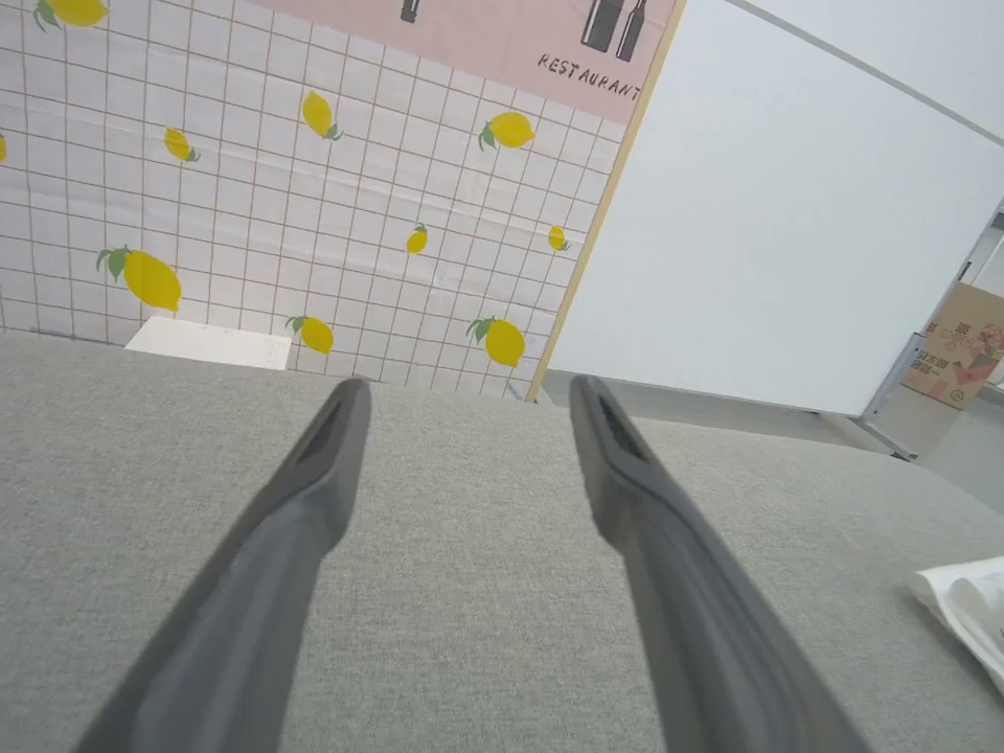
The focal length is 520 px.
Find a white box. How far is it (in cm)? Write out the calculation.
Pixel: (211, 342)
Endpoints: (137, 331), (287, 357)
Size in pixels = √((287 − 137)² + (357 − 331)²) = 152 px
Physical size ≈ 22.8 cm
Distance = focal length × physical size / size in pixels = 520 × 22.8 / 152 = 78.0 cm
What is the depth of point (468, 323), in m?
0.931
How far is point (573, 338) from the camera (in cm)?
120.6
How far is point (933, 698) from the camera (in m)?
0.244
